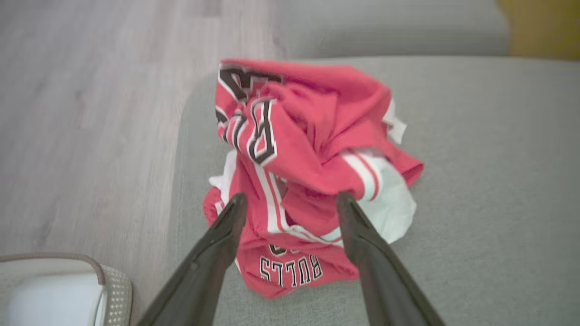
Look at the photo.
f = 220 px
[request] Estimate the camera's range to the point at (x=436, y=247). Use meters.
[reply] 0.284 meters from the camera.
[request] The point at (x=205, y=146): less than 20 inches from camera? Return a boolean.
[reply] true
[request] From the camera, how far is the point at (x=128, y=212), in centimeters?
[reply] It's 61.0 centimeters away.
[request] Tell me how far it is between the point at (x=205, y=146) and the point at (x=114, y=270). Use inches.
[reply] It's about 17.9 inches.
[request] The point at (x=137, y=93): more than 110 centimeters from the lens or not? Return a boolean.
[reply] false
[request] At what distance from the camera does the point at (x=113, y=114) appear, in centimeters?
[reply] The depth is 75.4 centimeters.
